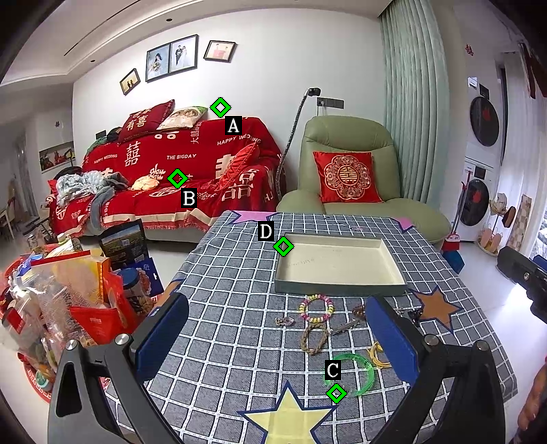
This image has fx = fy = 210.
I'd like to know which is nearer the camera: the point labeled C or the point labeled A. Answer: The point labeled C.
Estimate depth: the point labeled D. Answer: 0.56 m.
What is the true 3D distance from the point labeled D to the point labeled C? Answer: 0.39 m.
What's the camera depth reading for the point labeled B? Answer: 1.71 m.
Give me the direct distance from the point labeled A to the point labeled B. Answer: 0.82 m.
